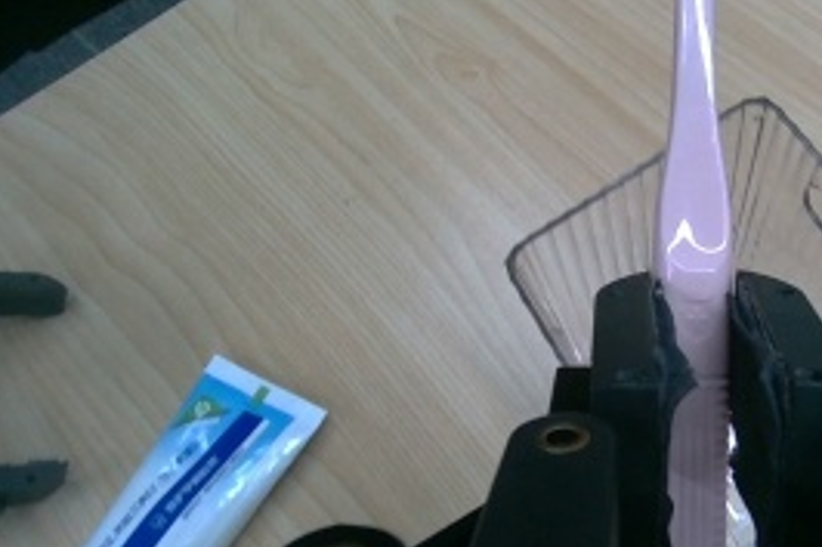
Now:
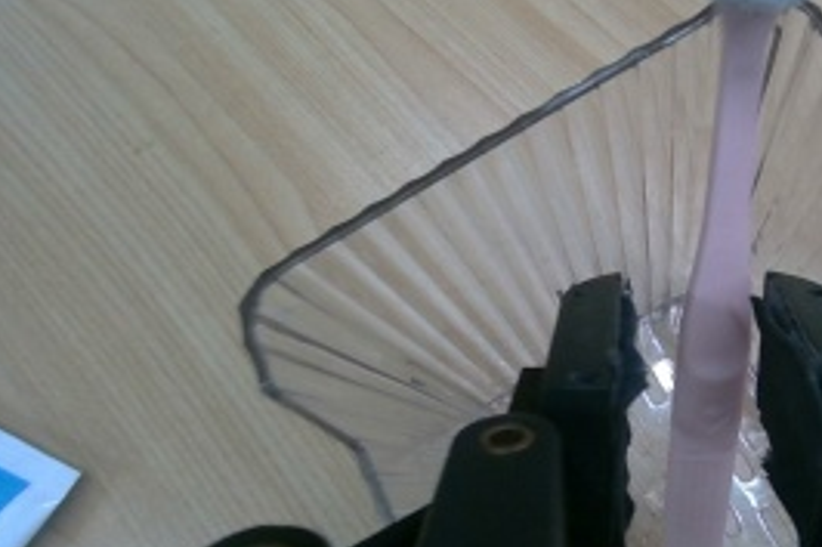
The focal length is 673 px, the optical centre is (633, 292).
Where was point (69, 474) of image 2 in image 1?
[319, 412]
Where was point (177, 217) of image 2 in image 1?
[376, 247]
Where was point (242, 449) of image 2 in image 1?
[429, 400]
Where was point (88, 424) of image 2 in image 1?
[323, 384]
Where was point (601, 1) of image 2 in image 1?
[664, 100]
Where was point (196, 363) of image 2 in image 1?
[394, 343]
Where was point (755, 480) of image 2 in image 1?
hidden
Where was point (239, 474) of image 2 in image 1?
[428, 416]
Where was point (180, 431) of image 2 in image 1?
[386, 388]
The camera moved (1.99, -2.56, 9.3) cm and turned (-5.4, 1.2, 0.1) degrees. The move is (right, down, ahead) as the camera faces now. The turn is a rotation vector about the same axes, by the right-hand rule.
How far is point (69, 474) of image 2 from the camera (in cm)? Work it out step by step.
Same point in image 1: (319, 412)
Lens distortion: small
Without the rotation = (319, 412) rotated by (5.4, -1.2, -0.1) degrees = (306, 349)
Parallax in x = 306 - 69 = 237 px
Pixels from centre = 306 - 633 = -327 px
Depth = (focal length · move right - pixels from centre · move ahead) / parallax = (673 · 1.99 - (-327) · 9.3) / 237 = (1339.27 - (-3041.1)) / 237 = 4380.37 / 237 = 18.5 cm
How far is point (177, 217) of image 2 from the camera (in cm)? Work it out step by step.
Same point in image 1: (376, 247)
Lens distortion: small
Without the rotation = (376, 247) rotated by (5.4, -1.2, -0.1) degrees = (357, 183)
Parallax in x = 357 - 177 = 180 px
Pixels from centre = 357 - 633 = -276 px
Depth = (focal length · move right - pixels from centre · move ahead) / parallax = (673 · 1.99 - (-276) · 9.3) / 180 = (1339.27 - (-2566.8)) / 180 = 3906.07 / 180 = 21.7 cm
